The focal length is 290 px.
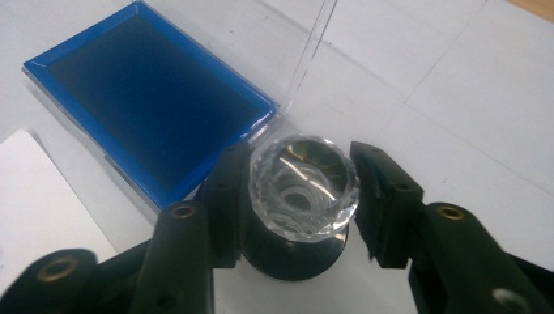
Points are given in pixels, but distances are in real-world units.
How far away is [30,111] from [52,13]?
0.289ft

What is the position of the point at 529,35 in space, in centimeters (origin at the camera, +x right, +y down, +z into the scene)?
(19.8, -9.5, 22.1)

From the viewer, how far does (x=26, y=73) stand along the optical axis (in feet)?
0.554

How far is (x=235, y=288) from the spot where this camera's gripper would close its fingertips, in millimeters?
68

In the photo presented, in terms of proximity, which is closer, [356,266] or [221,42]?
[356,266]

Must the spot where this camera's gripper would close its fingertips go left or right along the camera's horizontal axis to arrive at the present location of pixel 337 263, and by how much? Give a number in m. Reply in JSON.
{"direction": "right", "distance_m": 0.022}

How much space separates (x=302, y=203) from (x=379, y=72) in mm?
151

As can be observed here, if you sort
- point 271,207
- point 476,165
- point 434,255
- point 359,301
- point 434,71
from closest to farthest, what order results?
point 434,255 < point 271,207 < point 359,301 < point 476,165 < point 434,71

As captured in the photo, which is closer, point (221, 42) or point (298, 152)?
point (298, 152)

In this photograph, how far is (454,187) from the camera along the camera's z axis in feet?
0.536

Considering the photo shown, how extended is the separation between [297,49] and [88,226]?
0.170m

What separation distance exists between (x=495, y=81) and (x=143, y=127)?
0.774 feet

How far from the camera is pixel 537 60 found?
210 millimetres

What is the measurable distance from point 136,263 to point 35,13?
242mm

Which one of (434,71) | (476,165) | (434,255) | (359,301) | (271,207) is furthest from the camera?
(434,71)

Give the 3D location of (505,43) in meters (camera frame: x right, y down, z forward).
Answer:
(0.175, -0.087, 0.216)

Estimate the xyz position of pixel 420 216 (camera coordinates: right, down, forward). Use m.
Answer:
(0.036, 0.015, 0.071)

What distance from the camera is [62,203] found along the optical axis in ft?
0.489

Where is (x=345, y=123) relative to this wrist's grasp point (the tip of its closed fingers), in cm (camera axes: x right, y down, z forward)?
(3.5, -2.7, 6.7)

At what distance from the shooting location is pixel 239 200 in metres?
0.079

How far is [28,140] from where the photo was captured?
0.162 meters

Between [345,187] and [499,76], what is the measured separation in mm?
195

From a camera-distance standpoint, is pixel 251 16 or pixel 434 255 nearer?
pixel 434 255

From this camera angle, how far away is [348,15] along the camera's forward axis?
22.3cm

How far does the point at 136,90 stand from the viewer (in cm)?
16.6

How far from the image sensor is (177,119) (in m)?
0.158

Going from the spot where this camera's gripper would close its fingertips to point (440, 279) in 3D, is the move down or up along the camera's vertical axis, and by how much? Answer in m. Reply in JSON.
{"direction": "down", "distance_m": 0.018}
